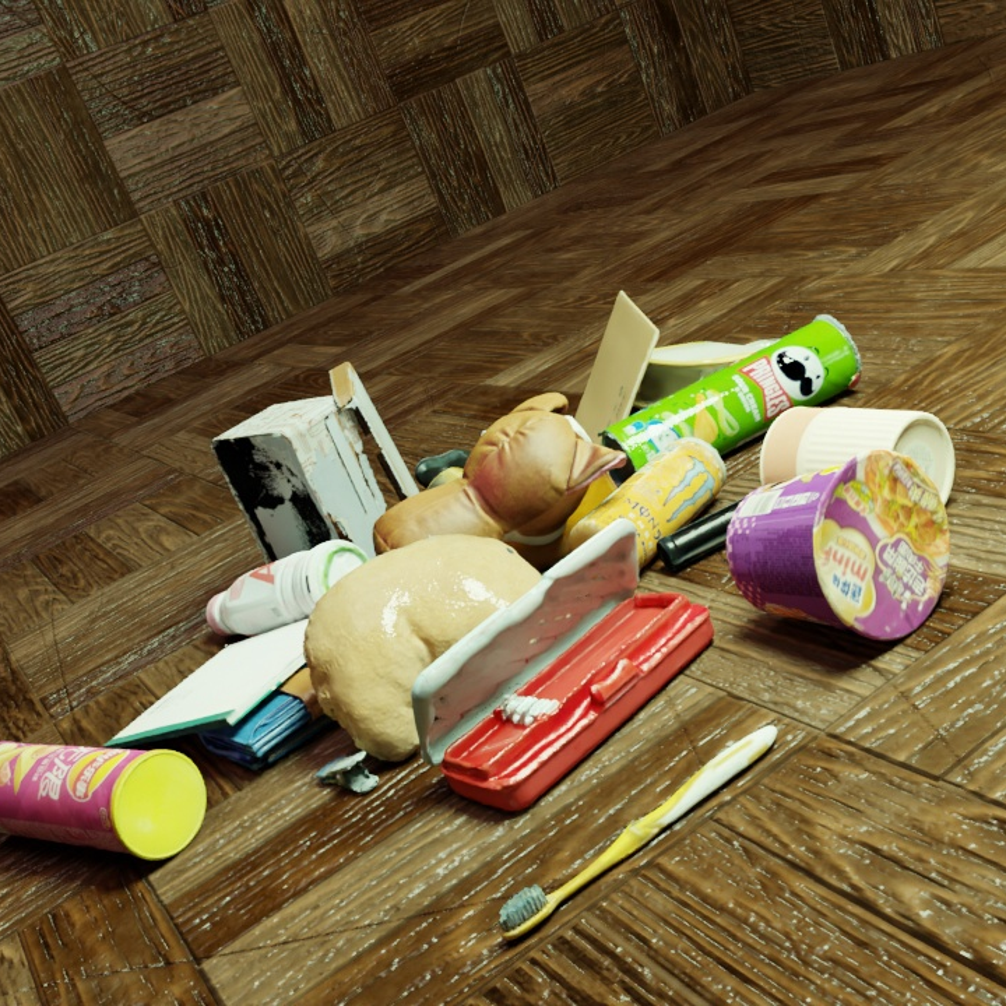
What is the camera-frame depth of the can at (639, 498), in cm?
100.0
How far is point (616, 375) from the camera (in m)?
1.251
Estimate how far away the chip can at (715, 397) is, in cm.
112.5
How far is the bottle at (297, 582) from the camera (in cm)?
111.6
